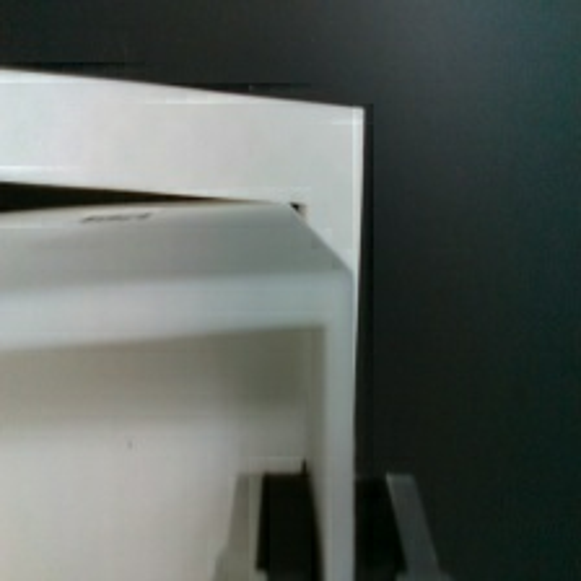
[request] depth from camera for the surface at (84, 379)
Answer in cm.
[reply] 10.9 cm
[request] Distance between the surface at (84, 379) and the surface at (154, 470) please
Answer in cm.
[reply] 2.3 cm
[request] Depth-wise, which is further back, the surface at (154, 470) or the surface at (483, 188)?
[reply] the surface at (483, 188)
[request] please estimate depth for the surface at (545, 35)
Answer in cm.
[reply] 18.1 cm
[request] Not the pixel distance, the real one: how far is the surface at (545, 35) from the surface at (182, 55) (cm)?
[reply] 15.7 cm
